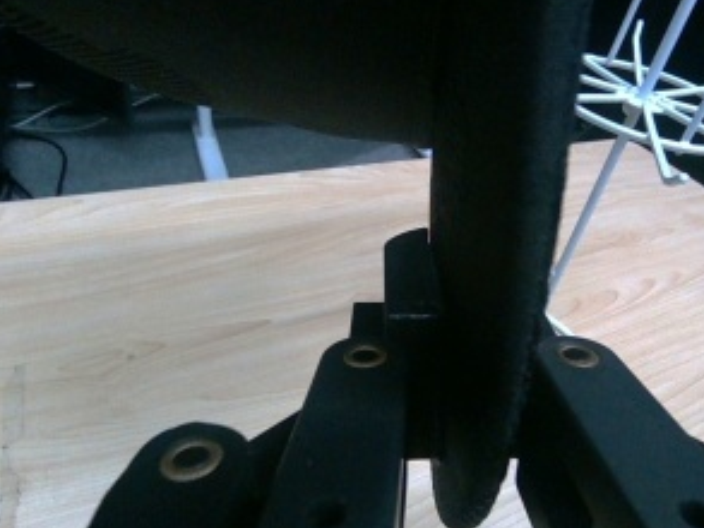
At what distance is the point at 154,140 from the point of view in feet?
5.68

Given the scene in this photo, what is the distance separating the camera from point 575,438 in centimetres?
6.0

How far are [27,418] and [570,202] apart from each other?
1.666ft

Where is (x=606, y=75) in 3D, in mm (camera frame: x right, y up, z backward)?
(130, 97, -255)

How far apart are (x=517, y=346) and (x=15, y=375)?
13.90 inches

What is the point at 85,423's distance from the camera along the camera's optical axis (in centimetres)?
30.9

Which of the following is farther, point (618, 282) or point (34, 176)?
point (34, 176)

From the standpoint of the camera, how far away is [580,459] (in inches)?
2.32

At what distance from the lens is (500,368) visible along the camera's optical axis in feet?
0.20

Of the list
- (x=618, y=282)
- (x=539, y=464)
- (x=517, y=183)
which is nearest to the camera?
(x=517, y=183)

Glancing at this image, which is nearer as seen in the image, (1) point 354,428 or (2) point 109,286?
(1) point 354,428

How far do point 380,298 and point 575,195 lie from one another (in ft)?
0.96

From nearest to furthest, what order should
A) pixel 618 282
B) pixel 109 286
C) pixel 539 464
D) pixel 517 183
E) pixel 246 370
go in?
pixel 517 183 < pixel 539 464 < pixel 246 370 < pixel 109 286 < pixel 618 282

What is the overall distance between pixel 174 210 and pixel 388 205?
196mm

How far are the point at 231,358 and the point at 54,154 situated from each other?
1536 millimetres

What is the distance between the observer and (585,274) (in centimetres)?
45.5

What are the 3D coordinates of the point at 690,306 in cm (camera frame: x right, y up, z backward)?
(30.0, -3.7, -43.8)

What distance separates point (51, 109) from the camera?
1.78 metres

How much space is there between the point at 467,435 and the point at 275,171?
5.378ft

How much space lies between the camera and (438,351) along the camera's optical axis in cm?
8.2

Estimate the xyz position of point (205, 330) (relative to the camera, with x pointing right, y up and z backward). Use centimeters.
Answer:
(-10.0, -4.5, -36.9)

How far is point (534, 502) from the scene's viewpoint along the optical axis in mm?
74
